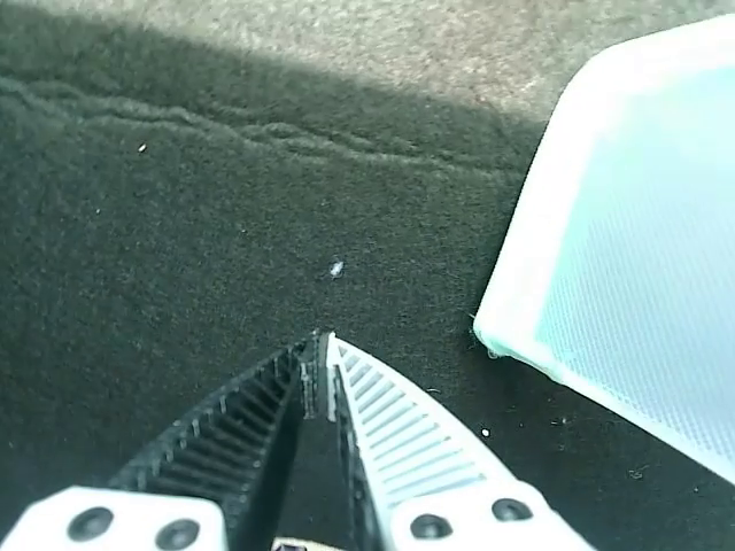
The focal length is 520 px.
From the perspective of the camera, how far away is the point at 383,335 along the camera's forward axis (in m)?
0.233

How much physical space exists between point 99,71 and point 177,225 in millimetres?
67

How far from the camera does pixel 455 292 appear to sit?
22.8 centimetres

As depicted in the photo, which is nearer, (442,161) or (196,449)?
(196,449)

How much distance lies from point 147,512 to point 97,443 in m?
0.207

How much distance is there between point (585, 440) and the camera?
9.65 inches

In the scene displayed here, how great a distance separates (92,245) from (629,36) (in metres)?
0.236

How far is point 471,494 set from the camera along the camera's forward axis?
0.078 meters

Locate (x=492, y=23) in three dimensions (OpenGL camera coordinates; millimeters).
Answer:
(50, 101, -203)

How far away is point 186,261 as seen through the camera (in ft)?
0.739

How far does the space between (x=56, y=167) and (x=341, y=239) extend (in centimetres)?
12.2

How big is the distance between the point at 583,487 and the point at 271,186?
20.3cm

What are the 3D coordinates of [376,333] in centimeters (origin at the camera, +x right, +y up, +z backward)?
(0.6, -2.3, -23.3)

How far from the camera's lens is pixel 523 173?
216 mm

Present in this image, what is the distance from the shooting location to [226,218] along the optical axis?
0.723ft

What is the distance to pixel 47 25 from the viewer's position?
0.205m

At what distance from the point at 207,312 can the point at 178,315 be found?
1.3 cm

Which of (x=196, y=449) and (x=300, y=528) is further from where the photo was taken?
(x=300, y=528)

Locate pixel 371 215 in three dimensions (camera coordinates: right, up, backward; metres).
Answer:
(0.004, 0.028, -0.219)

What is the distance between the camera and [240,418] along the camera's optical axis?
0.342 ft
